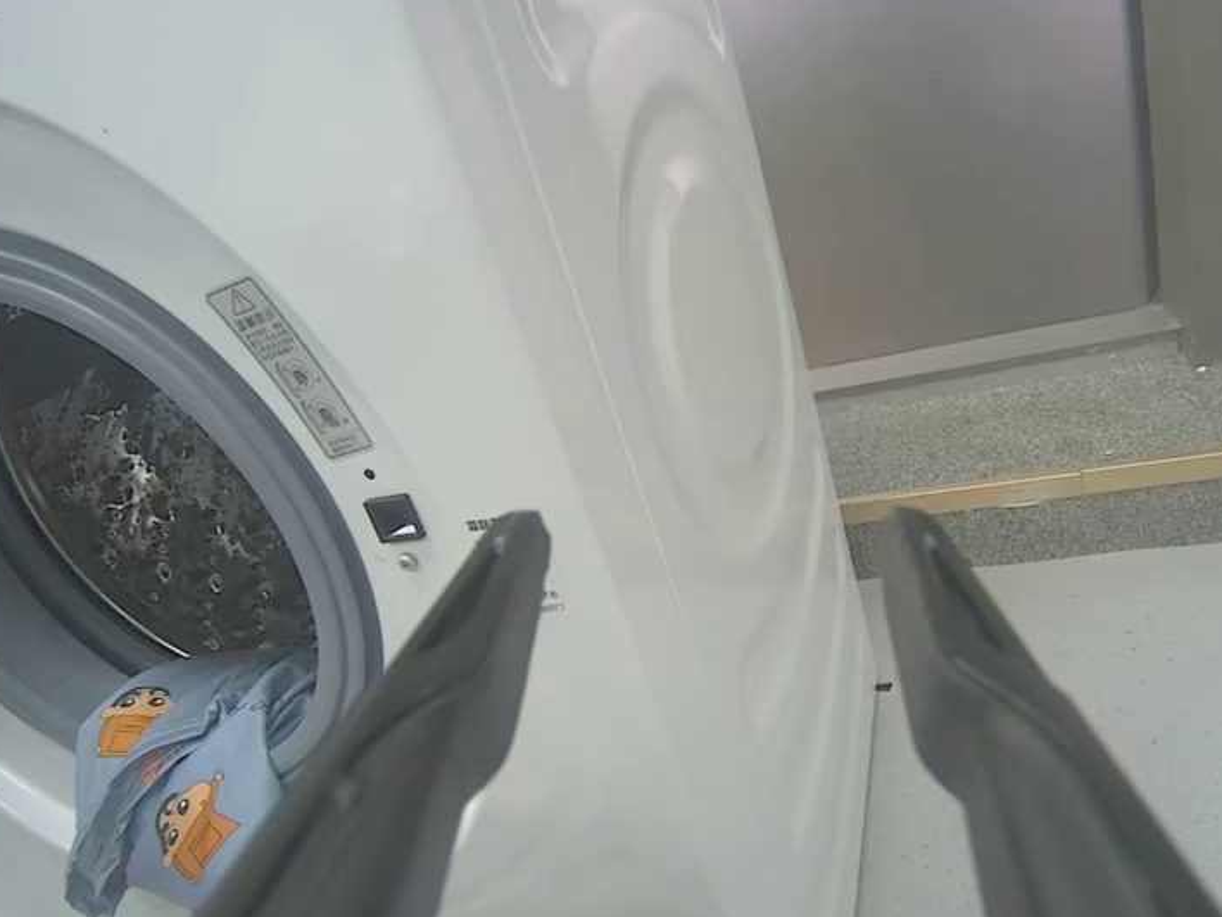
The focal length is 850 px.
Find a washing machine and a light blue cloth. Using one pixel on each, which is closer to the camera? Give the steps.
Washing machine: at (195, 233), depth ≈ 32.4 cm
Light blue cloth: at (180, 786), depth ≈ 46.5 cm
Compare the depths: 32.4 < 46.5
Closer to the camera: washing machine
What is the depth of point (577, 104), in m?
0.365
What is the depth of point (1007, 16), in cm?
112.1
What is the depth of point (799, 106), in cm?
120.7
